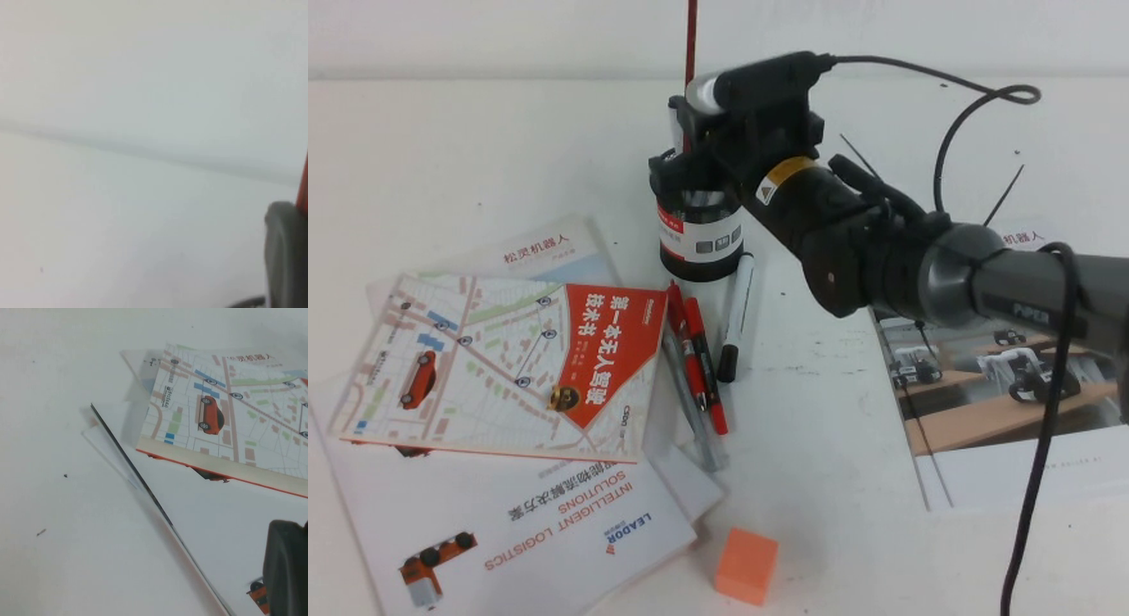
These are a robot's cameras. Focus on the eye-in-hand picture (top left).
- Which one's further back, point (x=134, y=280) or point (x=14, y=192)? Format: JSON
- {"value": "point (x=14, y=192)"}
- What is the depth separation between point (x=258, y=73) and point (x=32, y=114), the farther of the two (inches)? Format: JSON
- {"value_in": 7.1}
- What is the distance between the camera and point (x=41, y=43) (inches)? Format: JSON
- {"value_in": 22.2}
- Can you tell how far point (x=121, y=150) is from the camera (inches)? Format: JSON
- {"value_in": 23.0}
- What is the depth value of point (x=73, y=178) (inches)? Format: JSON
- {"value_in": 20.1}
